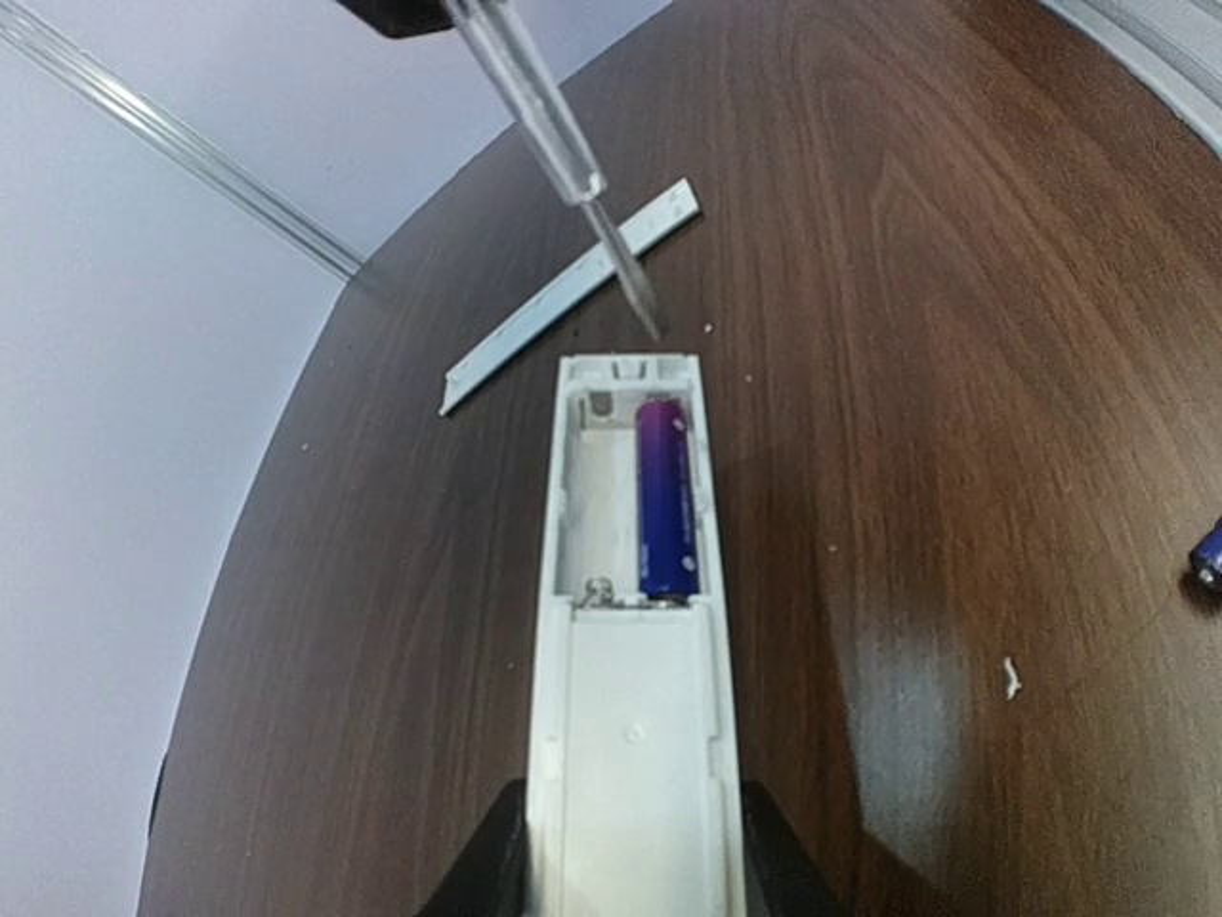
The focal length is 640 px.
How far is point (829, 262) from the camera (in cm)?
17.0
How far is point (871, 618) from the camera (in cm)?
11.5
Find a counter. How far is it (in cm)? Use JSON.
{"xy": [955, 287], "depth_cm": 13.6}
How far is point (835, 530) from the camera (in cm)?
13.0
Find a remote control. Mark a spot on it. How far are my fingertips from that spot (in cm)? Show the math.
Where the fingertips would meet: at (634, 810), depth ≈ 9.3 cm
Remote control: at (631, 747), depth ≈ 8.3 cm
Forward = object depth - fingertip depth = 8.3 - 9.3 = -1.0 cm
Right of the fingertips ≈ -0.1 cm
Down from the fingertips ≈ -1.6 cm
Total distance = √(forward² + right² + down²) = √((-1.0)² + (-0.1)² + (-1.6)²) = 1.9 cm
